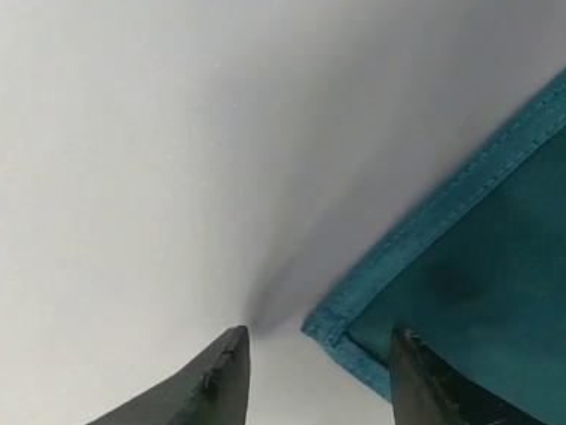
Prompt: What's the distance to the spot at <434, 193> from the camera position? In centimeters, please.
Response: 14.0 cm

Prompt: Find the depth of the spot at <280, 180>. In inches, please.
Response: 5.7 in

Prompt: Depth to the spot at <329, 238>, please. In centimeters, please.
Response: 14.8 cm

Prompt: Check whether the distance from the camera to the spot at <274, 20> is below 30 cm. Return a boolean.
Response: true

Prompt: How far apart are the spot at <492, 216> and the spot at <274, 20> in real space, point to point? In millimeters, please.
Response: 67 mm

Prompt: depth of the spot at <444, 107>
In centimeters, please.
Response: 13.3 cm

